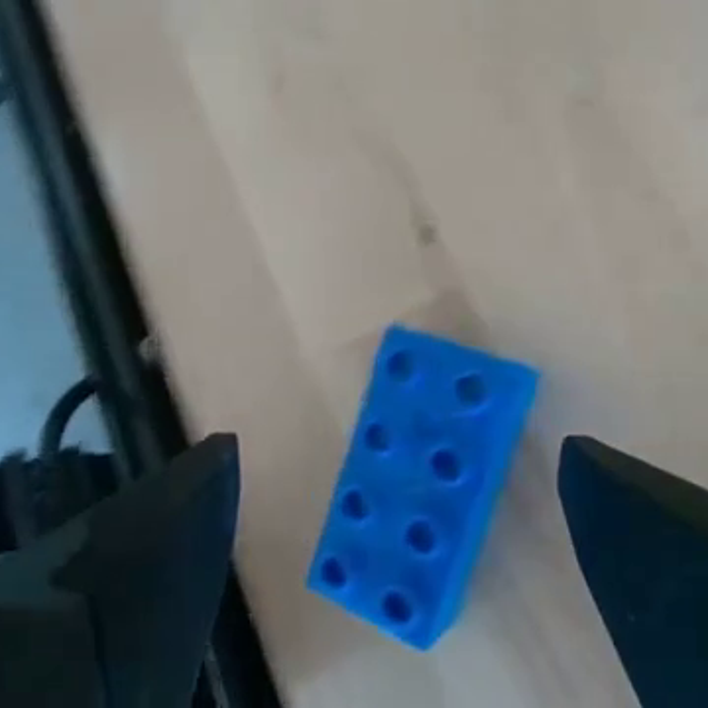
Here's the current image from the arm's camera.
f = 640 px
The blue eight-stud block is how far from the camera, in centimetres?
14 centimeters.
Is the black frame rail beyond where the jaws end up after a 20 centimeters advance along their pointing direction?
No.
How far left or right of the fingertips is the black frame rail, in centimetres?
10 centimeters to the left.
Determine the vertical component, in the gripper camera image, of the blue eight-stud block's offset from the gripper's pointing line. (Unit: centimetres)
2 centimeters down.
